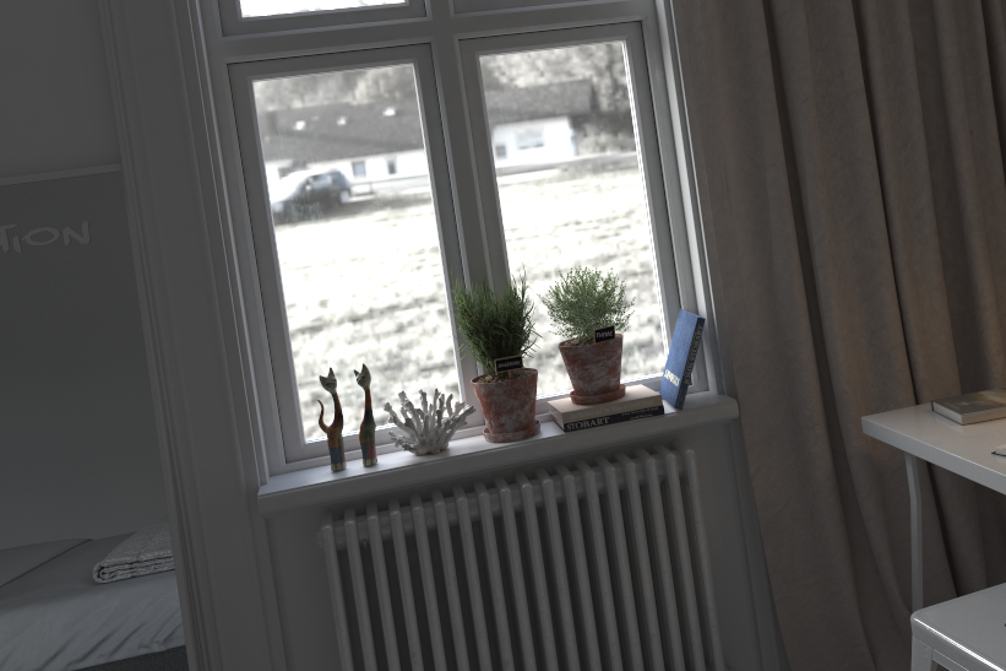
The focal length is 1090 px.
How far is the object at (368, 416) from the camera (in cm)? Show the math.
Endpoints: (363, 364), (369, 467)
True size ≈ 22.7 cm
Size in the image = √((369 − 363)² + (467 − 364)²) = 103 px
Depth = focal length × true size ÷ size in the image = 1090 × 22.7 ÷ 103 = 240.2 cm
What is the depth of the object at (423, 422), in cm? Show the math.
Endpoints: (384, 408), (474, 408)
True size ≈ 20.2 cm
Size in the image = 474 − 384 = 90 px
Depth = focal length × true size ÷ size in the image = 1090 × 20.2 ÷ 90 = 244.6 cm
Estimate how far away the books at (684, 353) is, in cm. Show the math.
Endpoints: (693, 312), (670, 405)
True size ≈ 22.8 cm
Size in the image = √((693 − 670)² + (405 − 312)²) = 96 px
Depth = focal length × true size ÷ size in the image = 1090 × 22.8 ÷ 96 = 258.9 cm
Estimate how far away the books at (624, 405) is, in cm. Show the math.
Endpoints: (550, 413), (659, 392)
True size ≈ 26.0 cm
Size in the image = √((659 − 550)² + (413 − 392)²) = 111 px
Depth = focal length × true size ÷ size in the image = 1090 × 26.0 ÷ 111 = 255.3 cm
